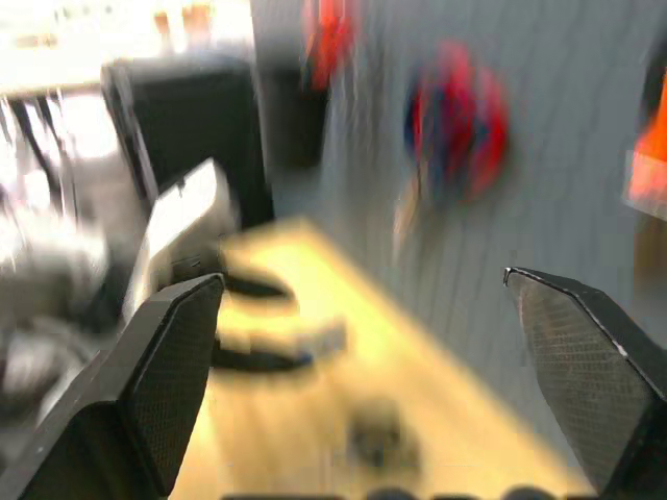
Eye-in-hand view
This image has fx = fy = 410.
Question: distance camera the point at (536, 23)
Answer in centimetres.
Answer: About 23.0 cm.

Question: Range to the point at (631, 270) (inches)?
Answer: About 9.1 in.

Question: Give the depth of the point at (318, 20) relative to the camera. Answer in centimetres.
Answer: About 36.5 cm.

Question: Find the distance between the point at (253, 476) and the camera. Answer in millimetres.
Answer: About 337 mm.

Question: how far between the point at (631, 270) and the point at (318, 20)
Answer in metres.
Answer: About 0.313 m.

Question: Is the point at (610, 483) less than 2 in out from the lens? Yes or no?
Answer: No.

